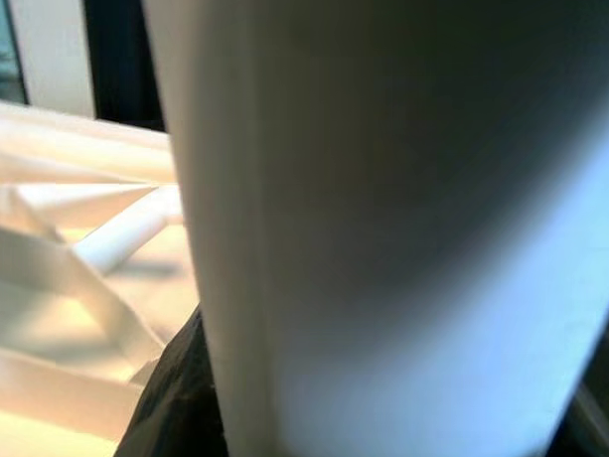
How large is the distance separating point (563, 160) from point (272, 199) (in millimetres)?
32

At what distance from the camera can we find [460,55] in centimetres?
3.9

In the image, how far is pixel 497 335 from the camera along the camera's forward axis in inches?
2.02

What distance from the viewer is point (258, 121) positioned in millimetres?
44

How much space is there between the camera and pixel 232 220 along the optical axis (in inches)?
1.97

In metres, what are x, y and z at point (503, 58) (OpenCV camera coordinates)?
(0.019, -0.016, 0.038)

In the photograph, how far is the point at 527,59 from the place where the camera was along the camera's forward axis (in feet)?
0.13

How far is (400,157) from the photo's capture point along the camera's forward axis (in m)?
0.04

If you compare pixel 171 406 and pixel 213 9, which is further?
pixel 171 406

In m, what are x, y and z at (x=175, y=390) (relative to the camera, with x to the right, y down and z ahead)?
(-0.019, 0.024, 0.061)

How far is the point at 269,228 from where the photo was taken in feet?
0.16

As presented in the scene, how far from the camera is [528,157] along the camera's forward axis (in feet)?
0.14

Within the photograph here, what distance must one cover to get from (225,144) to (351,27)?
18 millimetres

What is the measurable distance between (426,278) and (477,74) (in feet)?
0.08

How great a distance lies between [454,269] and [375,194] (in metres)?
0.01

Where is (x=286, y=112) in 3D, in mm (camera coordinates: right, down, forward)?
(-2, -12, 43)

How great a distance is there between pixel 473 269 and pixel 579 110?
20 millimetres

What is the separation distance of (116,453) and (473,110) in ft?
0.21

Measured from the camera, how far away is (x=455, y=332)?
0.05m
